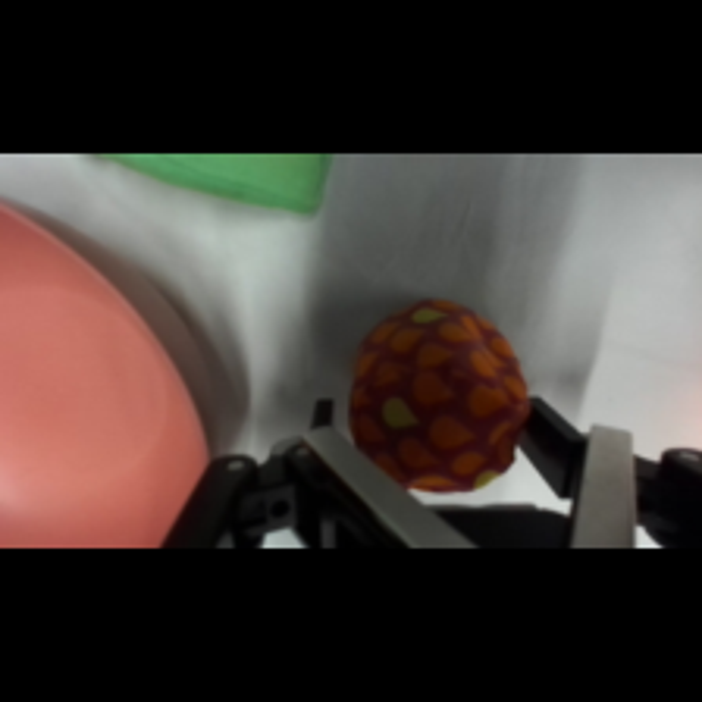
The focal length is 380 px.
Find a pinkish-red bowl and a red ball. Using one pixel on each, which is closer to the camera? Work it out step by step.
Pinkish-red bowl: pixel (86, 408), depth ≈ 17.2 cm
Red ball: pixel (440, 393), depth ≈ 12.1 cm
Compare the depths: 12.1 < 17.2
Answer: red ball
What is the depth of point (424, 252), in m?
0.15
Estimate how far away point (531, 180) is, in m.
0.15
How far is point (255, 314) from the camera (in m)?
0.16
